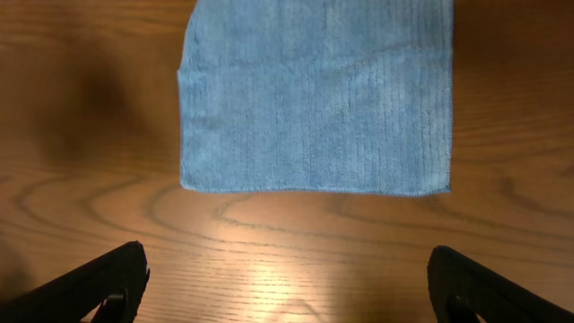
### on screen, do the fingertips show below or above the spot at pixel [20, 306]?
Above.

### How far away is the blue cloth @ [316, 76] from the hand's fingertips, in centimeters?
26.4 centimeters.

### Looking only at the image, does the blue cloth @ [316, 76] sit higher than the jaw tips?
Yes.

